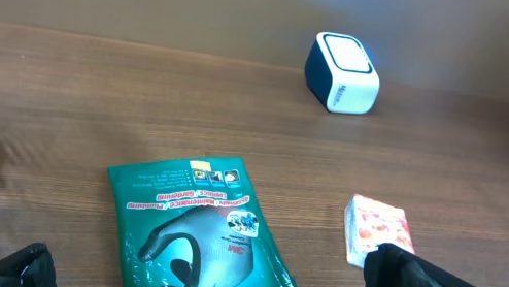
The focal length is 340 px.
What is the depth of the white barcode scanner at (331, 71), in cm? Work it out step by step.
True size ≈ 11.5 cm
Opposite edges: (305, 70), (377, 75)
Size in the image = √((377 − 305)² + (75 − 70)²) = 72 px
Distance = focal length × true size ÷ size in the image = 340 × 11.5 ÷ 72 = 54.3 cm
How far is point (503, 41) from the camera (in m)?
0.659
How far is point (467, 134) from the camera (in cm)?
57.6
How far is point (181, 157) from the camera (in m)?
0.373
